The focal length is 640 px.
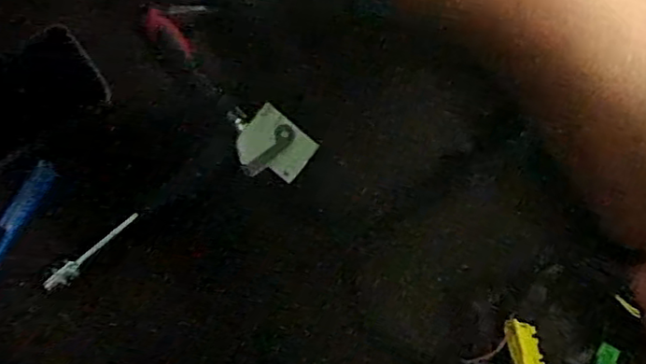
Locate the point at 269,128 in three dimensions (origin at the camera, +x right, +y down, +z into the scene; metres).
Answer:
(-0.036, -0.036, 0.431)

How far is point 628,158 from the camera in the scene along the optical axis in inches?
6.99

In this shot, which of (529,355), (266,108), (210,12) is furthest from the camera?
(210,12)

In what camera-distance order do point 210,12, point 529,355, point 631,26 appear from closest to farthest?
point 631,26, point 529,355, point 210,12

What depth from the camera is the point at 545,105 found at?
18.5 centimetres

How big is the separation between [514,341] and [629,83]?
23.8 cm

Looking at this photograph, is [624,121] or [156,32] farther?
[156,32]

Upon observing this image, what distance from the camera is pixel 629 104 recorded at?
17.5 centimetres

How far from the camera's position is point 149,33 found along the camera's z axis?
50.3cm

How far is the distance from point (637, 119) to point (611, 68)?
0.016 meters

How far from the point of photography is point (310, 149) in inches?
17.28

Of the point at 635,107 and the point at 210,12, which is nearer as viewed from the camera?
the point at 635,107

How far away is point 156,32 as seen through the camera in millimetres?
506

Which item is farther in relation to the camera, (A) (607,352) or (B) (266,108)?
(B) (266,108)

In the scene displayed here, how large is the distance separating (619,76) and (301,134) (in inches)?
10.88

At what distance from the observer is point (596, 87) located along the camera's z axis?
0.178m

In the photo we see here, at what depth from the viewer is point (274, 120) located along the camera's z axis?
43.0 cm

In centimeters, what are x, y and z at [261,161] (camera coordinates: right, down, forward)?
(-4.1, -1.4, 43.0)

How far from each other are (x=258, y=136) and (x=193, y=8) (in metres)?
0.121

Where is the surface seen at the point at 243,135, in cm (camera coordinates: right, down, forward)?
(-5.3, -3.1, 42.7)

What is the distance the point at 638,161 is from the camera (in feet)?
0.579

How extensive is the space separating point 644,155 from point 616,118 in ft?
0.041
